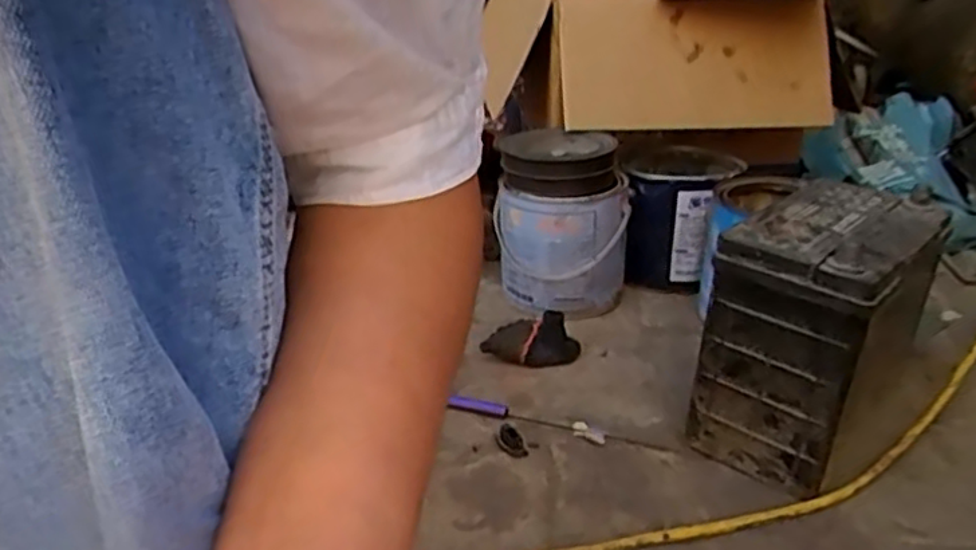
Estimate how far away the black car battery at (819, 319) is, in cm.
67.6
